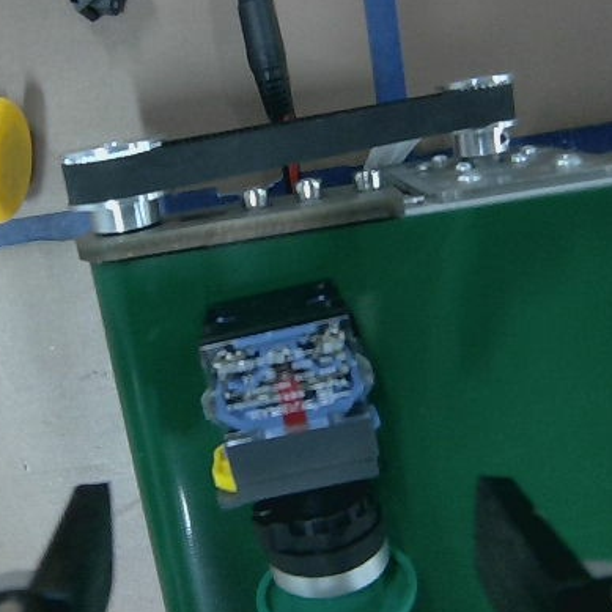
Compute the up-down displacement of the green-capped button from the gripper's pointing axis in the tool frame. No need to be exact.
1 centimeter up

How far off is the green-capped button from whoever took this picture? No need to be exact.
17 centimeters

